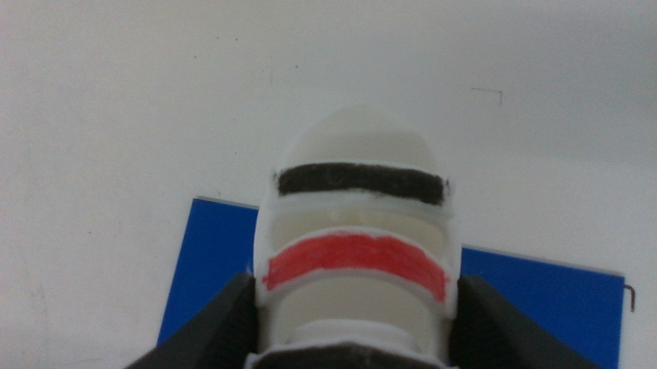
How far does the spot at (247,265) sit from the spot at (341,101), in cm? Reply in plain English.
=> The vector from the spot at (341,101) to the spot at (247,265) has a length of 9.4 cm.
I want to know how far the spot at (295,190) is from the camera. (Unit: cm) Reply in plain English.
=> The camera is separated from the spot at (295,190) by 12.0 cm.
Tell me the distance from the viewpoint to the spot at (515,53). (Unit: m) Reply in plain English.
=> The spot at (515,53) has a depth from the camera of 0.229 m.
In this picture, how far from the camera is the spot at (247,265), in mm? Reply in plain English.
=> Seen from the camera, the spot at (247,265) lies at a depth of 227 mm.
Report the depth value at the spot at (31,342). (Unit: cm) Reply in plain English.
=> The estimated depth of the spot at (31,342) from the camera is 23.5 cm.
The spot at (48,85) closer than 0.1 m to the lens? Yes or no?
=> no
